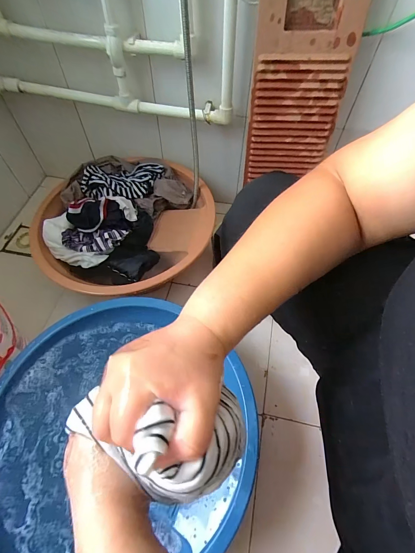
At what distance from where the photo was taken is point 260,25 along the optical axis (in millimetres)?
563

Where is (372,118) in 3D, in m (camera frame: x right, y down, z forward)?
(0.412, -0.394, 0.715)

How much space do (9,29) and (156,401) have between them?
947 millimetres

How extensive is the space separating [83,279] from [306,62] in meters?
0.676

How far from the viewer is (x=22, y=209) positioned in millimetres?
1036

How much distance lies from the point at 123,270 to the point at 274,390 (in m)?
0.459

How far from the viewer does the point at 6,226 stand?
1.015m

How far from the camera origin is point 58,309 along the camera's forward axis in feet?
2.644

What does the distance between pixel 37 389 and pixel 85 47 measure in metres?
0.776

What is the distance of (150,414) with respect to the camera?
0.170 m

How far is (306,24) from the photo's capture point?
53.7 centimetres

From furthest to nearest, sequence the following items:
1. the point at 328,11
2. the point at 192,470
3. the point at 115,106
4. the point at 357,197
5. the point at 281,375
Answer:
the point at 115,106 → the point at 281,375 → the point at 328,11 → the point at 357,197 → the point at 192,470

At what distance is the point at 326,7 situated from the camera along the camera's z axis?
520 mm

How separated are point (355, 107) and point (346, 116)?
0.084ft

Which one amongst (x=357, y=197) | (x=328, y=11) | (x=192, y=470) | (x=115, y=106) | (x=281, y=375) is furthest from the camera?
(x=115, y=106)

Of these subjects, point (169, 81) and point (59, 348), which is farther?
point (169, 81)

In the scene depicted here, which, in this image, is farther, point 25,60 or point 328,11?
point 25,60

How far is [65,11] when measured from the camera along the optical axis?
2.090 feet

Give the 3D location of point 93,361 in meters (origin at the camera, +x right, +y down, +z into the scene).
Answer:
(-0.240, 0.179, 0.601)

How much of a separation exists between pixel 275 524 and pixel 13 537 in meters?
0.463

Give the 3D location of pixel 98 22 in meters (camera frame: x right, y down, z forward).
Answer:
(-0.246, -0.573, 0.644)

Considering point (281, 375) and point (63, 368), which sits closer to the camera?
point (63, 368)

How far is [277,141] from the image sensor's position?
690mm
